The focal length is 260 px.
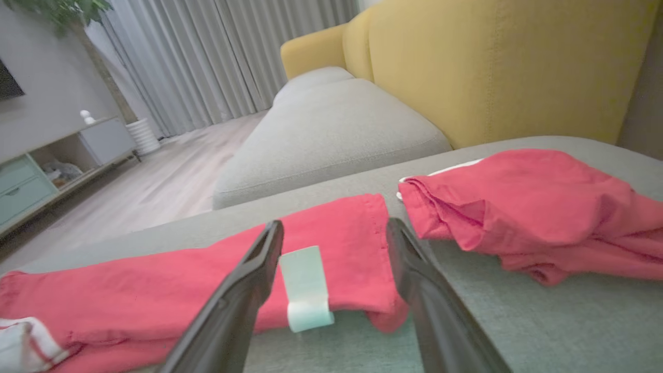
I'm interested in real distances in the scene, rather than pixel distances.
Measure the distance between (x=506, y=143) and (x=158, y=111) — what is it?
414.4cm

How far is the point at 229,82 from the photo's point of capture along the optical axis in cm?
326.1

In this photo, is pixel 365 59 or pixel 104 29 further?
pixel 104 29

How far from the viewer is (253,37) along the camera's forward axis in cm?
303.2

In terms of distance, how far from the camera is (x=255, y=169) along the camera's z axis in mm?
573

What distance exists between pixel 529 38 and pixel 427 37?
268mm

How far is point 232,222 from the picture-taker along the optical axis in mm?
335

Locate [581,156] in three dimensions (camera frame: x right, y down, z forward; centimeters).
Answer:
(30.4, -6.1, 29.8)

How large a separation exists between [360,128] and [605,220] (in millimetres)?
496

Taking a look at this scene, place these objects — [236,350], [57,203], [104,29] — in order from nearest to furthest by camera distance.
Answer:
[236,350], [57,203], [104,29]

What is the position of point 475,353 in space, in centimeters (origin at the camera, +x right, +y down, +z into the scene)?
(3.2, 3.2, 5.5)

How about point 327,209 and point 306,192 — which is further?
point 306,192

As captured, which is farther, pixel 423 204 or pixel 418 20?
pixel 418 20

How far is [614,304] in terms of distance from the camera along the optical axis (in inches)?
5.66

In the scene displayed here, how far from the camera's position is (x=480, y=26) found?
41.0 centimetres

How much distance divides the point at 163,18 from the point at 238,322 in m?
4.076

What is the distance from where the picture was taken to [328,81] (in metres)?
1.604

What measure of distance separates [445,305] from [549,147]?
1.298ft

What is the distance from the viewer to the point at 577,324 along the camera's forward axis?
0.460 feet

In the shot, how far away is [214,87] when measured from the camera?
328.4 centimetres

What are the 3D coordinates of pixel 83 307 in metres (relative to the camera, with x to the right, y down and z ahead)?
(-0.217, 0.088, 0.213)

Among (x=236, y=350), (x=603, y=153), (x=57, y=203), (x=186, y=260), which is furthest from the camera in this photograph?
(x=57, y=203)

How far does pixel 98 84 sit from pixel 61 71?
383 millimetres
